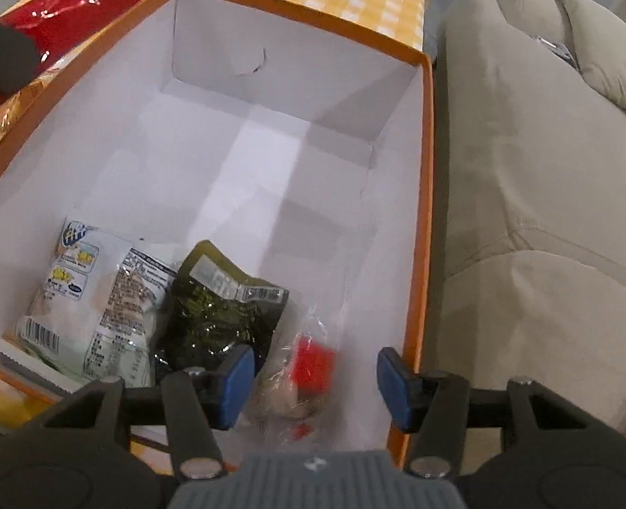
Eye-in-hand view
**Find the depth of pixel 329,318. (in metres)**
I'd say 0.266 m.

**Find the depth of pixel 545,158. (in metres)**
I'd say 0.496 m.

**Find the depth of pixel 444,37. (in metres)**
I'd say 0.953 m.

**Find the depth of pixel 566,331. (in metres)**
I'd say 0.354 m.

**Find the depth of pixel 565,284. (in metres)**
I'd say 0.387 m.

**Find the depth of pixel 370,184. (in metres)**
I'd say 0.316 m.

